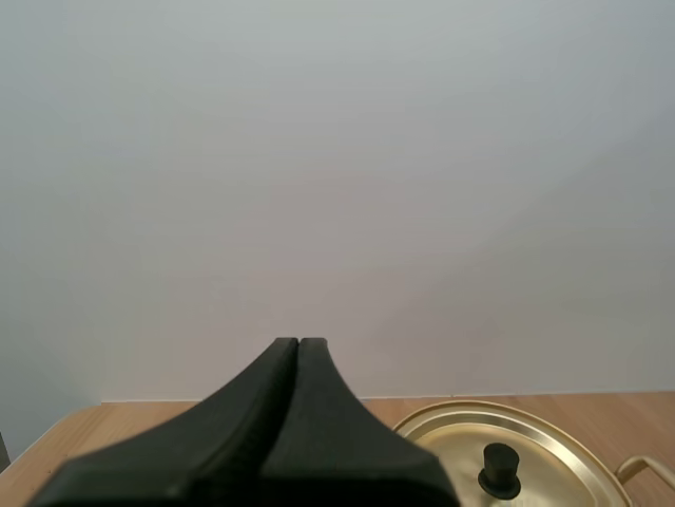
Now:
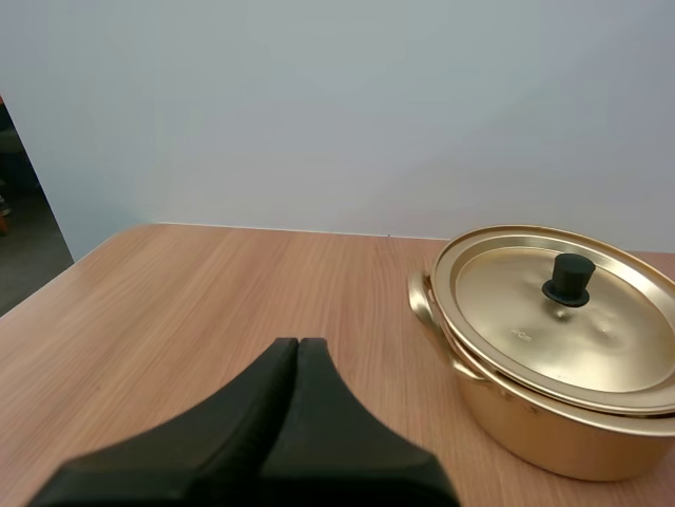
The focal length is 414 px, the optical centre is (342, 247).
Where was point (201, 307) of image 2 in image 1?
out of view
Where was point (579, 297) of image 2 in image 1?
[511, 488]
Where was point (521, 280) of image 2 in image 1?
[458, 470]
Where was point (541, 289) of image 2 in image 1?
[477, 480]
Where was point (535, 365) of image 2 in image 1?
out of view
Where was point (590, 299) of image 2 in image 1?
[521, 488]
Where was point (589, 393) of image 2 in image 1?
out of view
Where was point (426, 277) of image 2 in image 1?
hidden
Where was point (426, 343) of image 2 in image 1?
out of view
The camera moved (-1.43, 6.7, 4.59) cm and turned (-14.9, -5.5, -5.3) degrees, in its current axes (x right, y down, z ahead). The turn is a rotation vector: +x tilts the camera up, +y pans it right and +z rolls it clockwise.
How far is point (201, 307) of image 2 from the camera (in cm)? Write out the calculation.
Match in image 1: out of view, so can't triangulate
Depth by eye ~ 37.2 cm
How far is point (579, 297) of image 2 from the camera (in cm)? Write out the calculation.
Match in image 1: (511, 488)
Lens distortion: small
With the camera's turn undone = (511, 488) rotated by (14.9, 5.5, 5.3) degrees = (520, 381)
Parallax in y = 381 - 297 = 84 px
Pixels from centre = 381 - 247 = 134 px
Depth = (focal length * move down - pixels from centre * move ahead) / parallax = (414 * 6.7 - 134 * 4.59) / 84 = (2773.8 - 615.06) / 84 = 2158.74 / 84 = 25.7 cm
